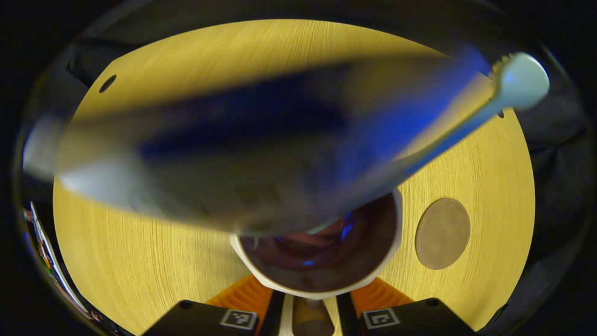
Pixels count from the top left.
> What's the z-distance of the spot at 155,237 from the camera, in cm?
14.7
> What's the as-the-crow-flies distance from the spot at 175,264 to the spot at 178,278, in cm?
1.7
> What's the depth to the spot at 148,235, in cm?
14.5
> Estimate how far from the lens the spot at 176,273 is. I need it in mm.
138
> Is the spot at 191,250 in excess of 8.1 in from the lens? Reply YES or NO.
NO
